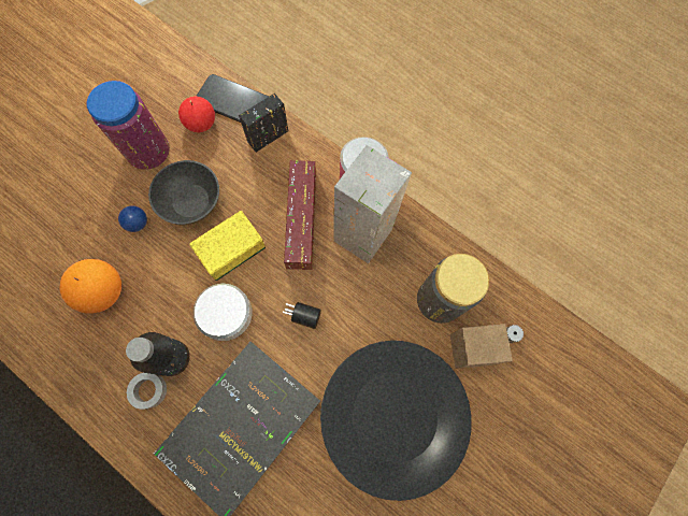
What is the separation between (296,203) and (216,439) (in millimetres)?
372

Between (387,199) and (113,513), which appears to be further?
(113,513)

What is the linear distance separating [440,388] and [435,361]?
4.0cm

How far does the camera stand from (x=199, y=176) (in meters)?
0.781

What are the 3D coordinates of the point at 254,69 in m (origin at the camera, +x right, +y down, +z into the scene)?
(-0.358, -0.754, 1.839)

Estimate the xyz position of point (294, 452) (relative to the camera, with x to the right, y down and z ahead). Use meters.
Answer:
(-0.073, 0.282, 0.672)

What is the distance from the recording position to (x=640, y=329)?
1.565 m

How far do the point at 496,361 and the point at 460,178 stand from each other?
3.877 feet

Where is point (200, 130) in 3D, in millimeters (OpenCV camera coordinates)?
(-248, -221, 797)

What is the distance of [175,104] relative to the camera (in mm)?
838

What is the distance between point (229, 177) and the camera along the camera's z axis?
79.8cm

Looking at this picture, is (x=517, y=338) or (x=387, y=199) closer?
(x=387, y=199)

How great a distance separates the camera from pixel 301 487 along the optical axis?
0.658 m

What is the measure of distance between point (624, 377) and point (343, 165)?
54.5 cm

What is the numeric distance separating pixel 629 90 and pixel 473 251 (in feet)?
5.172

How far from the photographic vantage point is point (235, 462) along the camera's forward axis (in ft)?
2.133

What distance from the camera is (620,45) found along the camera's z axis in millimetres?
1916

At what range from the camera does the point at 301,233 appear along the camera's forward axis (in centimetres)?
73.0

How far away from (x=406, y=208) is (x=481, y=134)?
1.141m

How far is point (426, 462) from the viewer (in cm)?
66.3
